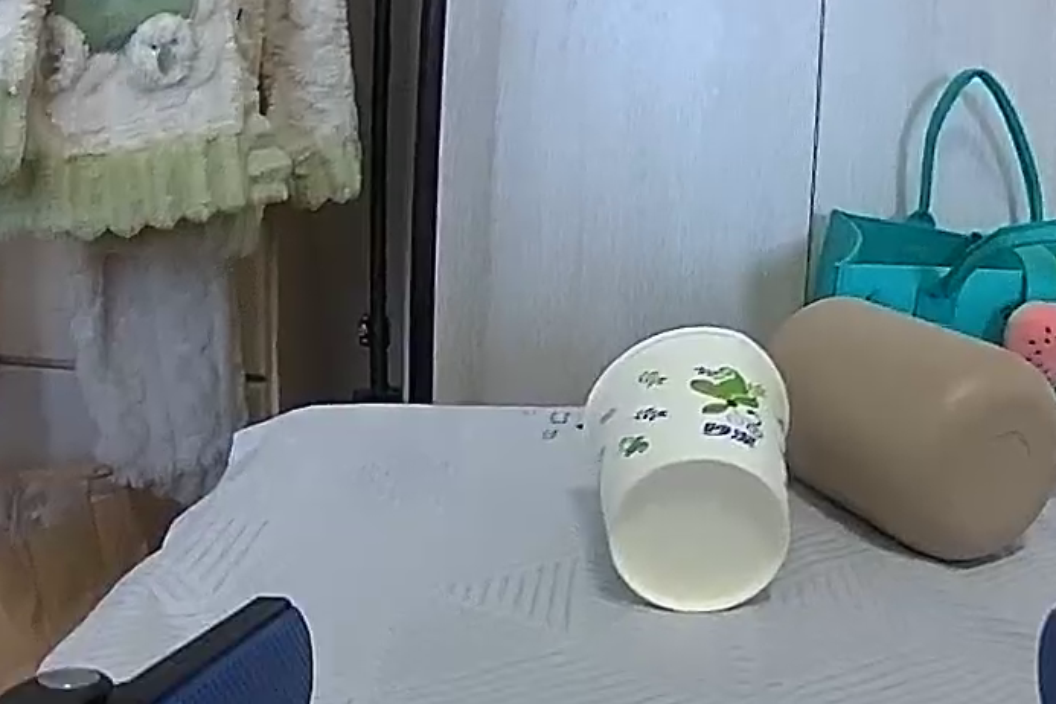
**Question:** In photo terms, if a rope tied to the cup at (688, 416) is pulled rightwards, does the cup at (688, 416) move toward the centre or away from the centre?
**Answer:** Away from the centre.

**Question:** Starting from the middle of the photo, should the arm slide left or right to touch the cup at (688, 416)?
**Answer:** Right.

